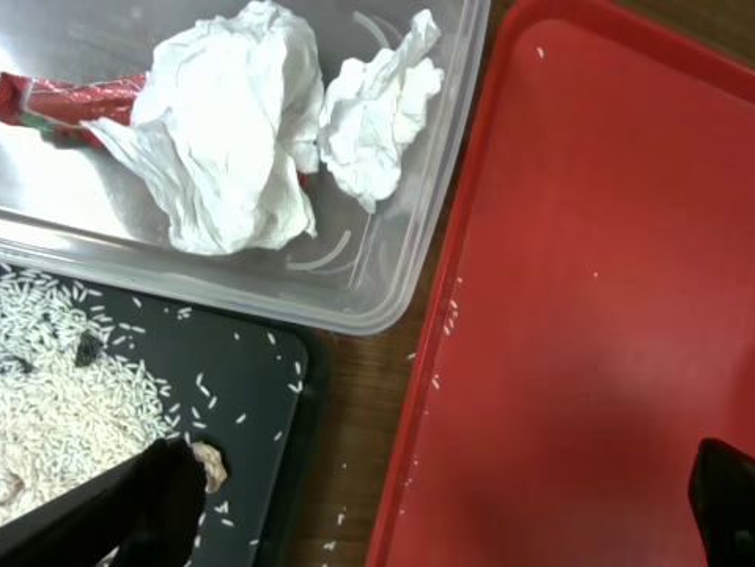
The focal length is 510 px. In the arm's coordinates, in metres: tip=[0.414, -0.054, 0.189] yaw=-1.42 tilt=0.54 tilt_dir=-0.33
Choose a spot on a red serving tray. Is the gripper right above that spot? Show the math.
Red serving tray: pixel (647, 259)
Where the gripper would land: (350, 350)
Error right in the picture: about 0.192 m
Error up in the picture: about 0.058 m
Picture right, in the arm's axes = (cos(yaw), sin(yaw)) = (cos(-1.42), sin(-1.42)) = (0.150, -0.989)
Picture up, in the arm's axes = (-sin(yaw), cos(yaw)) = (0.989, 0.150)
Move = error right * picture right + error up * picture up = 0.192 * (0.150, -0.989) + 0.058 * (0.989, 0.150) = (0.086, -0.181) m
Goal = tip + move = (0.414, -0.054) + (0.086, -0.181) = (0.500, -0.235) m
Distance to move = sqrt(0.086^2 + (-0.181)^2) = 0.200 m
Lined up (within 0.02 m)? 0.200 >= 0.02, so no
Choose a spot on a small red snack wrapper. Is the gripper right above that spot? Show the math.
Small red snack wrapper: pixel (46, 104)
Where the gripper would land: (350, 350)
Error right in the picture: about -0.138 m
Error up in the picture: about 0.114 m
Picture right, in the arm's axes = (cos(yaw), sin(yaw)) = (cos(-1.42), sin(-1.42)) = (0.150, -0.989)
Picture up, in the arm's axes = (-sin(yaw), cos(yaw)) = (0.989, 0.150)
Move = error right * picture right + error up * picture up = -0.138 * (0.150, -0.989) + 0.114 * (0.989, 0.150) = (0.092, 0.154) m
Goal = tip + move = (0.414, -0.054) + (0.092, 0.154) = (0.506, 0.100) m
Distance to move = sqrt(0.092^2 + 0.154^2) = 0.179 m
Lined up (within 0.02 m)? 0.179 >= 0.02, so no
